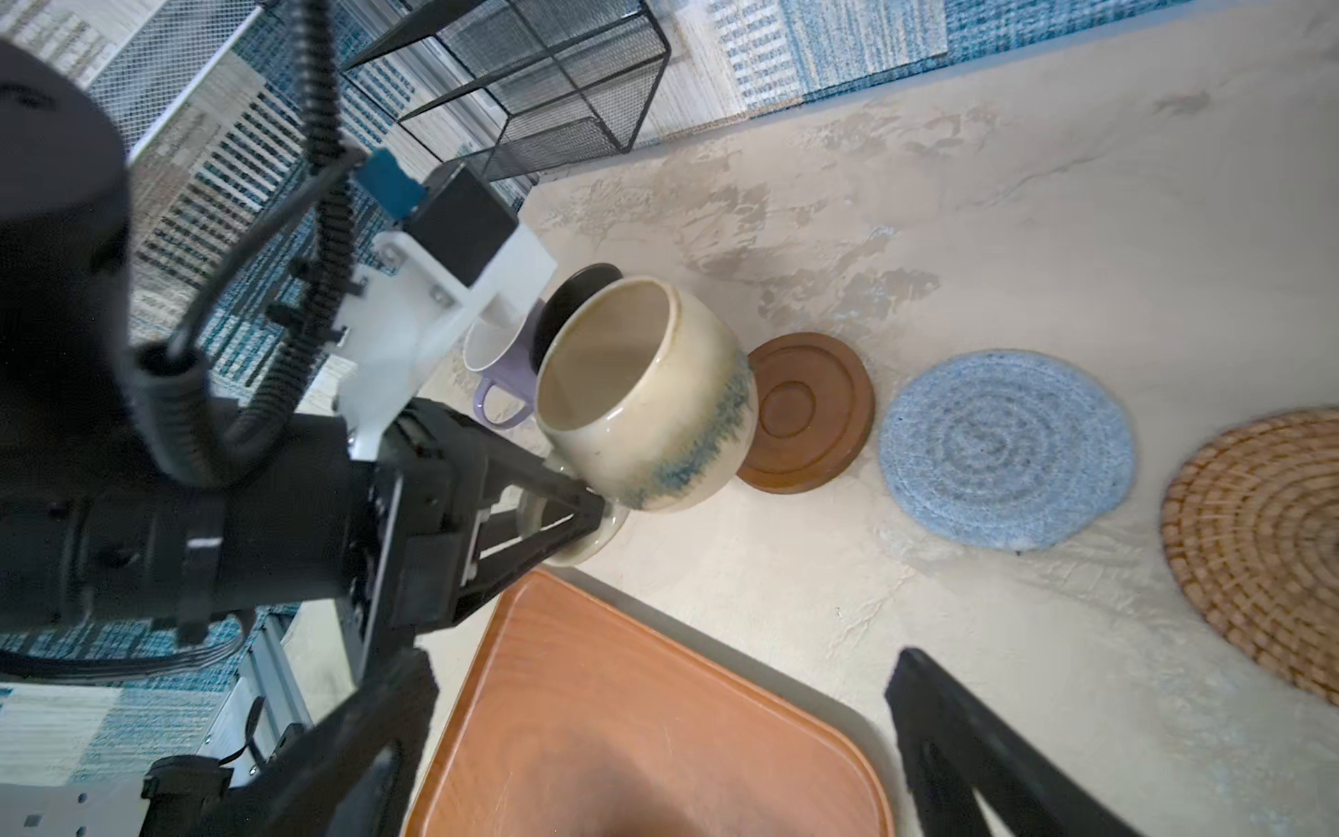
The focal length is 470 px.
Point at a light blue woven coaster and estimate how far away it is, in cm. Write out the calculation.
Pixel: (1006, 446)
Endpoints: (1007, 351), (1007, 549)
Span in the image = 549 − 351 = 198 px
Real span ≈ 10.2 cm
Depth = focal length × real span ÷ span in the image = 470 × 10.2 ÷ 198 = 24.2 cm
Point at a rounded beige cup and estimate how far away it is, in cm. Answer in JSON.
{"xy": [648, 390], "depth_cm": 18.4}
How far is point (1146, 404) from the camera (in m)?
0.223
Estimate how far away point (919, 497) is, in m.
0.257
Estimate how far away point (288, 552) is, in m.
0.132
